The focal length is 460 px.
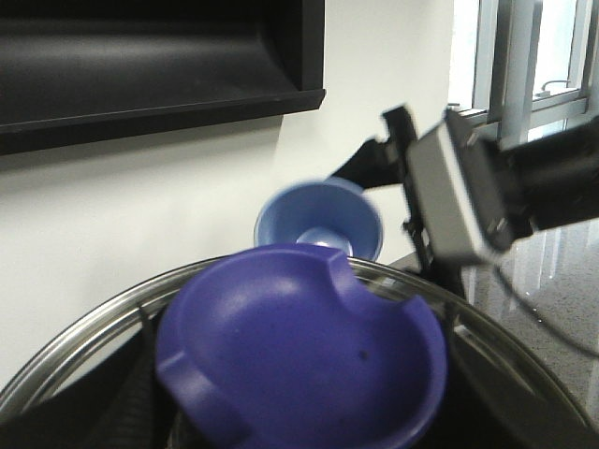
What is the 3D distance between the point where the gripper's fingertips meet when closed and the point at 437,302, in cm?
9.1

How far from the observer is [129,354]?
91 mm

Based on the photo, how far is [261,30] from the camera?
1.712 ft

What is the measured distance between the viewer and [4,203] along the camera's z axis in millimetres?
413

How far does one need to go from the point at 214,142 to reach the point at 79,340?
0.396 metres

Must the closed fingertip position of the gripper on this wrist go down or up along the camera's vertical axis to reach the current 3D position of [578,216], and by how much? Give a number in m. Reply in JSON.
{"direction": "up", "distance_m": 0.027}

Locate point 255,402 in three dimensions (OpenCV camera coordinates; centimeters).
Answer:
(-0.9, 4.1, 9.7)

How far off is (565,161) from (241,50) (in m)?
0.355

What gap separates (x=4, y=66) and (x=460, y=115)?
341mm

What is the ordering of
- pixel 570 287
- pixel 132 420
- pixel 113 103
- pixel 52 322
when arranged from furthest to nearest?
pixel 570 287 > pixel 52 322 > pixel 113 103 > pixel 132 420

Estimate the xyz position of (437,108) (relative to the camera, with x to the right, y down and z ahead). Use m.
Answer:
(0.239, -0.168, 0.805)

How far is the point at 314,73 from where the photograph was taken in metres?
0.524

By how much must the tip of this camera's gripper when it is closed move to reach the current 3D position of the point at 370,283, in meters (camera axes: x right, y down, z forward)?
(0.031, 0.001, 0.082)

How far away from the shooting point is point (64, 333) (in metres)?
0.162

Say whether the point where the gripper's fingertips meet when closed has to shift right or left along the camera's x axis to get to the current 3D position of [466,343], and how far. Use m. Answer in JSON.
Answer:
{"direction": "right", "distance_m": 0.034}

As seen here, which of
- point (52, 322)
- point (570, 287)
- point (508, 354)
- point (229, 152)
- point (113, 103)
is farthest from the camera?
point (570, 287)

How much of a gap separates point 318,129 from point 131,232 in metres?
0.285

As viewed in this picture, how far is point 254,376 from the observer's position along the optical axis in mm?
102

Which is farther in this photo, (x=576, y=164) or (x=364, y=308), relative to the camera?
(x=576, y=164)

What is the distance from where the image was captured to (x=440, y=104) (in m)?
0.806

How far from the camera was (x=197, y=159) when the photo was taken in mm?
528

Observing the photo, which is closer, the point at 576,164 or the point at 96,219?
the point at 576,164

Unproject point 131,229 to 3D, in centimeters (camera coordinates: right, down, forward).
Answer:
(-18.0, 2.6, 49.5)

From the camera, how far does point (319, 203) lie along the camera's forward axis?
1.117 feet

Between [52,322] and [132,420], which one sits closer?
[132,420]

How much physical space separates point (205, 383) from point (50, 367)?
9.6 cm

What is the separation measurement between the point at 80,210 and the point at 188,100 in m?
0.152
